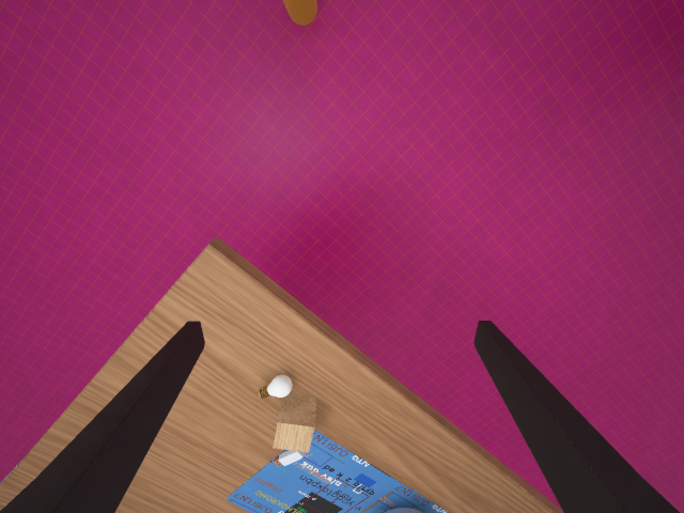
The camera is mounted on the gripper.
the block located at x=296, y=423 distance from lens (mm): 399
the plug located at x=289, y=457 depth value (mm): 475
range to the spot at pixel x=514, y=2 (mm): 939
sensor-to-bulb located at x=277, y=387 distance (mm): 403
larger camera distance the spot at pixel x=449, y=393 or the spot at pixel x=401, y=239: spot at pixel x=449, y=393
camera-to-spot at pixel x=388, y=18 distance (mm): 949
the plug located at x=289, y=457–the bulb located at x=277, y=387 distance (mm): 155
